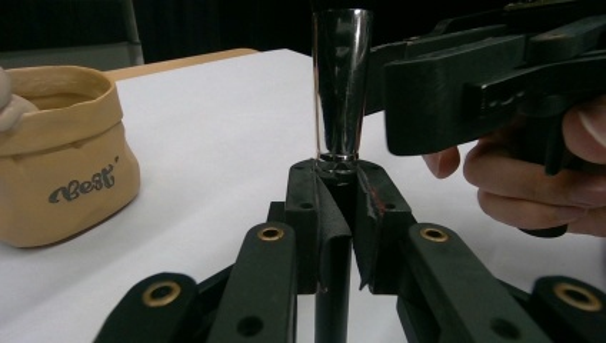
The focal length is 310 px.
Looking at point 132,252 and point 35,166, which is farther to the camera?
point 132,252

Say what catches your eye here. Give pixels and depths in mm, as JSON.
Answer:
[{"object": "silver ferrule", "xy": [342, 86], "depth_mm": 88}]

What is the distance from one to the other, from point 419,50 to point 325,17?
6.6 cm

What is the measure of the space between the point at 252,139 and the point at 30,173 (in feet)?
0.57

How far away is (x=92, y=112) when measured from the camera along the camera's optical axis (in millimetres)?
159

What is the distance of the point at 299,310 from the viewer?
16.1 centimetres

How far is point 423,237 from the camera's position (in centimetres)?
6.9

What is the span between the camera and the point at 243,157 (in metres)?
0.27

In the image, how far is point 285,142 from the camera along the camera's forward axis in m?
0.30

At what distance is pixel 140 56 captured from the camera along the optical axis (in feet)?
5.05

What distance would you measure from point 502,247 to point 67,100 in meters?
0.31

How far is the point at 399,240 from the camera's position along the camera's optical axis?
7.6 cm

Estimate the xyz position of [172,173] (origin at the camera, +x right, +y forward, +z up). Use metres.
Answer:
(-0.102, 0.240, -0.001)

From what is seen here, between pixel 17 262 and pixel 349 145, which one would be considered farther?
pixel 17 262

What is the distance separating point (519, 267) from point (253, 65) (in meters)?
0.43

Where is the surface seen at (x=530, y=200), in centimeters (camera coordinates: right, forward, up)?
(11.8, 16.0, -1.5)

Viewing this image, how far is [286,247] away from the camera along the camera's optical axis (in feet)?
0.22

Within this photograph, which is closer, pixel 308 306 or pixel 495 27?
pixel 495 27
